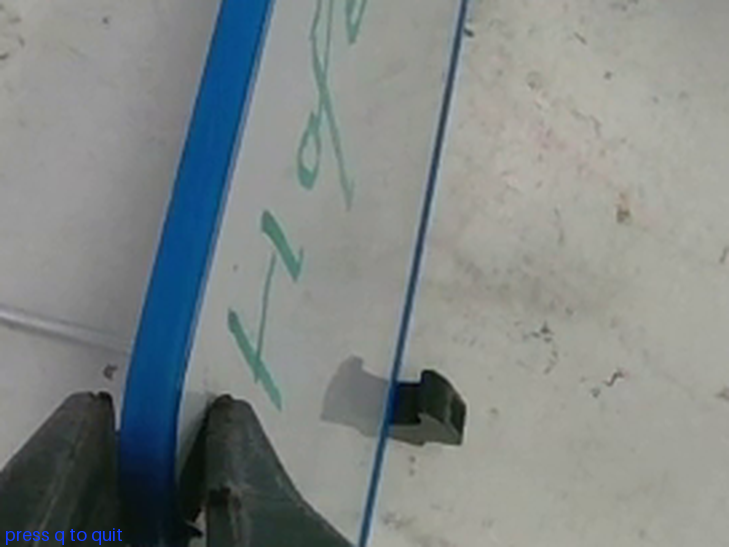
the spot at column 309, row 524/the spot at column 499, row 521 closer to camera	The spot at column 309, row 524.
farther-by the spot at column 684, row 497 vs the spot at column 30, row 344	8.1 cm.
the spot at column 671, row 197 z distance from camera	41.8 cm.
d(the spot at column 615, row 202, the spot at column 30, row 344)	20.4 cm.
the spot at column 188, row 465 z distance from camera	13.0 cm.
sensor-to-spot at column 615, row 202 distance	40.8 cm.
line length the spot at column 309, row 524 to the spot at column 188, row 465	3.4 cm.
